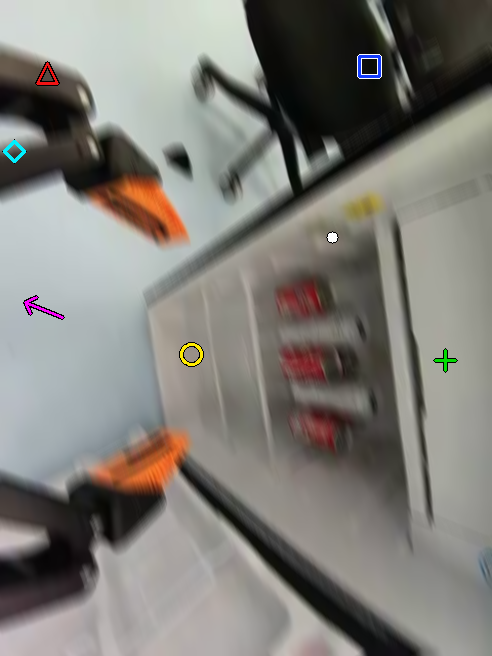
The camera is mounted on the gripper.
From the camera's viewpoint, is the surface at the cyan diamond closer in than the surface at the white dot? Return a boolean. True
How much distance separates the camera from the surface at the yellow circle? ~78.9 centimeters.
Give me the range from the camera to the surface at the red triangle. ~8.4 centimeters.
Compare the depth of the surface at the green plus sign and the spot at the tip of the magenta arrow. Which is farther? The spot at the tip of the magenta arrow.
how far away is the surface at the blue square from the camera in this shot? ~59.6 centimeters.
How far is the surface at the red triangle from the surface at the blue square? ~88.8 centimeters.
